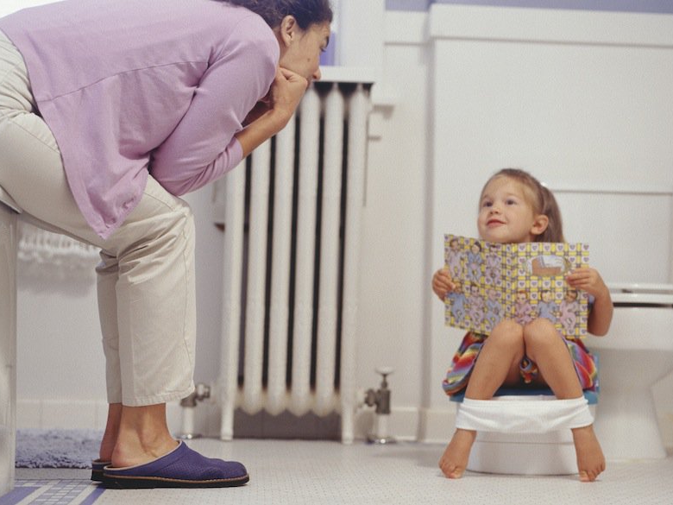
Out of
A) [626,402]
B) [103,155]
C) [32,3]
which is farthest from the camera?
[32,3]

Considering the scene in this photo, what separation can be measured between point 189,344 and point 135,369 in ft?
0.29

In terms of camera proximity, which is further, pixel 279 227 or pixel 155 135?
pixel 279 227

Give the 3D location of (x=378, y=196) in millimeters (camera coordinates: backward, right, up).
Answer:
(-2393, 107, 144)

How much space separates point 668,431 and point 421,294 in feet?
2.35

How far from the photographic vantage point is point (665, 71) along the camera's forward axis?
96.1 inches

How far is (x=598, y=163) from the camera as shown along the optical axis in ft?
7.92

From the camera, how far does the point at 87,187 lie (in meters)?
1.25

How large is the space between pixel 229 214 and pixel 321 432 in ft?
1.99

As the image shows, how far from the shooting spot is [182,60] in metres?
1.33

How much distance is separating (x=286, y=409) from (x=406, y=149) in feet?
2.40

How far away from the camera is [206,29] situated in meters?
1.35

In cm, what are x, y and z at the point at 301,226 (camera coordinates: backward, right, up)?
(-218, -8, 6)

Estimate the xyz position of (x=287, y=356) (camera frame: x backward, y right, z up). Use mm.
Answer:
(-2269, -119, -256)

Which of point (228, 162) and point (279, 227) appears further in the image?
point (279, 227)

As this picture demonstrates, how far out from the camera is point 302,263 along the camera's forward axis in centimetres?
218

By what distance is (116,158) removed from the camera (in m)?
1.27

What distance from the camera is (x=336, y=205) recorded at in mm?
2192

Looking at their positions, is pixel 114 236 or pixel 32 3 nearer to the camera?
pixel 114 236

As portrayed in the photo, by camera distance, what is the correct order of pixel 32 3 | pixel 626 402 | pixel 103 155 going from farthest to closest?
pixel 32 3
pixel 626 402
pixel 103 155

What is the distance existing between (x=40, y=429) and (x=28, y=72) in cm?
118

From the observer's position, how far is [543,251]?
5.73 feet

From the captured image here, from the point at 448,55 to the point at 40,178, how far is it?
1.39m
